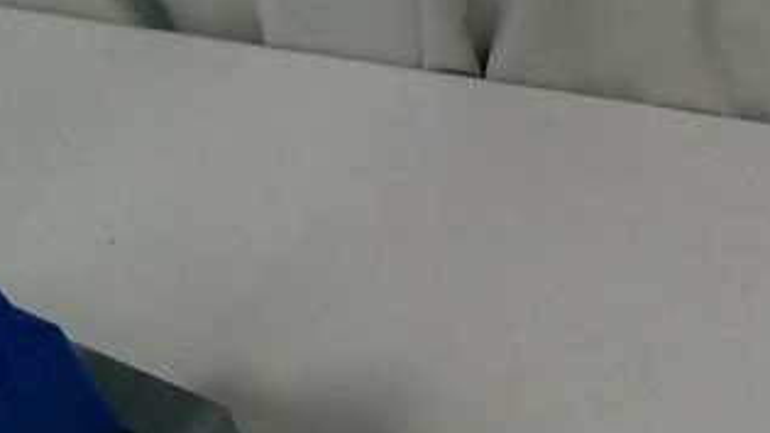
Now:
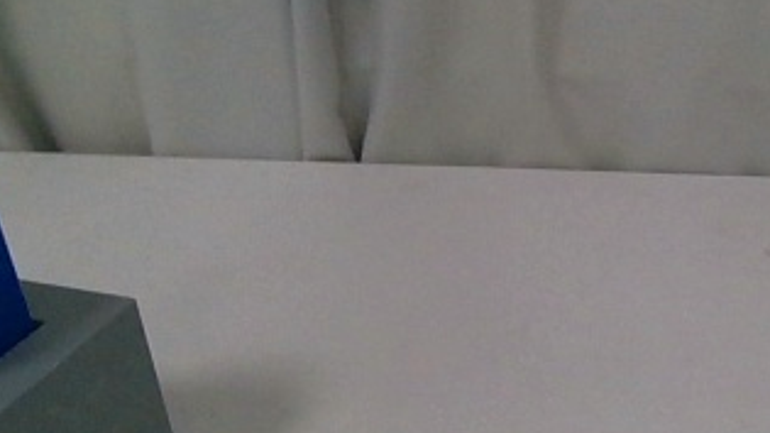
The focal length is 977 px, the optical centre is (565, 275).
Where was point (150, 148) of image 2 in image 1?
[261, 36]
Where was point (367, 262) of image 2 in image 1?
[483, 239]
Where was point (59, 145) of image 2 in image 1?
[167, 14]
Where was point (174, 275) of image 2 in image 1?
[281, 234]
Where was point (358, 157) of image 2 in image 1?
[482, 72]
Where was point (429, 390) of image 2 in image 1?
out of view
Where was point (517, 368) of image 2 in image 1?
[631, 419]
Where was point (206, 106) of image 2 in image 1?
[320, 6]
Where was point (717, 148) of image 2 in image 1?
out of view
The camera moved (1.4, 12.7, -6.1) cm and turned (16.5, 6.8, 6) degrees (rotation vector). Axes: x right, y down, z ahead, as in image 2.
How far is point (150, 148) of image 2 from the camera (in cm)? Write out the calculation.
Same point in image 1: (261, 36)
Lens distortion: small
Corrected for the turn = (261, 36) rotated by (-16.5, -6.8, -6) degrees = (128, 357)
Shift in y = 357 − 148 = 209 px
Pixels from centre = 357 − 275 = 82 px
Depth = (focal length × move down − pixels from centre × move ahead) / shift = (977 × 12.7 − 82 × (-6.1)) / 209 = (12407.9 − (-500.2)) / 209 = 12908.1 / 209 = 61.8 cm
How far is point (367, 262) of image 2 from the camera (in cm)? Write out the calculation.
Same point in image 1: (483, 239)
Lens distortion: small
Corrected for the turn = (483, 239) rotated by (-16.5, -6.8, -6) degrees = (371, 543)
Shift in y = 543 − 262 = 281 px
Pixels from centre = 543 − 275 = 268 px
Depth = (focal length × move down − pixels from centre × move ahead) / shift = (977 × 12.7 − 268 × (-6.1)) / 281 = (12407.9 − (-1634.8)) / 281 = 14042.7 / 281 = 50.0 cm
